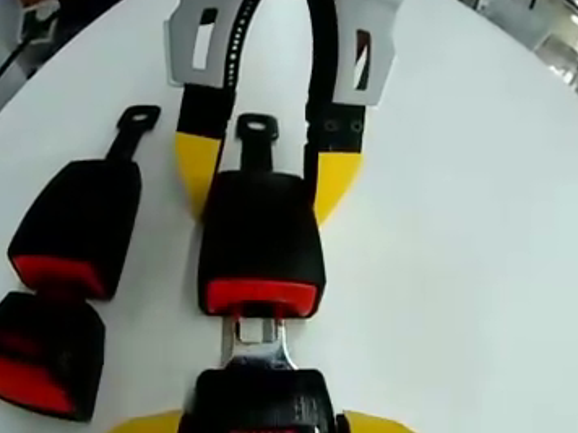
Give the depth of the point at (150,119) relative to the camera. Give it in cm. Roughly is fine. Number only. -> 23
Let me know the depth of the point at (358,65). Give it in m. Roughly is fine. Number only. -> 0.15
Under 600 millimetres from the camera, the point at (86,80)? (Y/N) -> Y
